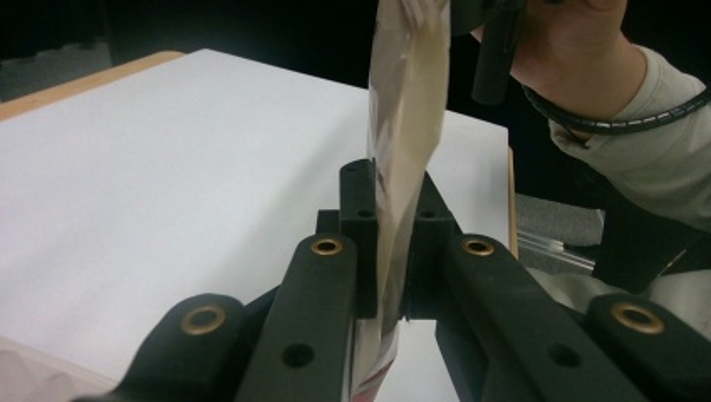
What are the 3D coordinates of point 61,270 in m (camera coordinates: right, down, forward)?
(-0.196, 0.047, 0.241)

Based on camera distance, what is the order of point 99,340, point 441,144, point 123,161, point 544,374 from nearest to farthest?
point 544,374, point 99,340, point 123,161, point 441,144

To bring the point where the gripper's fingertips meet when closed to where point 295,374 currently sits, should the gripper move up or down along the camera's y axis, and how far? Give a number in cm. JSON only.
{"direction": "down", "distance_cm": 1.6}

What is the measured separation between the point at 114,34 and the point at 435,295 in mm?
1581

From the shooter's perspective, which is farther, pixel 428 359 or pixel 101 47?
pixel 101 47

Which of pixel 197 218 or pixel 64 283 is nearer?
pixel 64 283

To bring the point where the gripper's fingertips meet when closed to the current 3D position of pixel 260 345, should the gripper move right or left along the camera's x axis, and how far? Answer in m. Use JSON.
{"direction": "left", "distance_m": 0.024}

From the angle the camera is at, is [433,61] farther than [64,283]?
No

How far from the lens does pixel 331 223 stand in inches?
3.62

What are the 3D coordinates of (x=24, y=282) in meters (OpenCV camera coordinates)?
(-0.211, 0.053, 0.230)

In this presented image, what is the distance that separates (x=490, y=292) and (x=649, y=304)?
0.03 meters

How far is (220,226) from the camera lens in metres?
0.29

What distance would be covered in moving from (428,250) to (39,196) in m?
0.34

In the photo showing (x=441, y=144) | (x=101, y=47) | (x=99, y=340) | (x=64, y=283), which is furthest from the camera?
(x=101, y=47)

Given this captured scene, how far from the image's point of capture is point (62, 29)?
6.470 ft

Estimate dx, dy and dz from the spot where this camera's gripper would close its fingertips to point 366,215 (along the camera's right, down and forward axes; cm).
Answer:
(-0.8, -0.3, -2.7)

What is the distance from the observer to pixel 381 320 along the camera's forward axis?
87 millimetres

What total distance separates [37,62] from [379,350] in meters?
2.54

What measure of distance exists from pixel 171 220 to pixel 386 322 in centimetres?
25.6

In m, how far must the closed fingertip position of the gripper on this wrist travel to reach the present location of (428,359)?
0.15

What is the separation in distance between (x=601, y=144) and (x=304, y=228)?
0.26 metres

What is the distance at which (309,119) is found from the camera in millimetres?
458

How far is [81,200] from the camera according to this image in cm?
29.4

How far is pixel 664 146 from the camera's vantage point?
29.3 centimetres

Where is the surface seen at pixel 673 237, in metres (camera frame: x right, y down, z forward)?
(0.374, 0.043, 0.421)

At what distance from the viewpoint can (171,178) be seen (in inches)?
13.09

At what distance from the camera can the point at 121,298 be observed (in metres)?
0.23
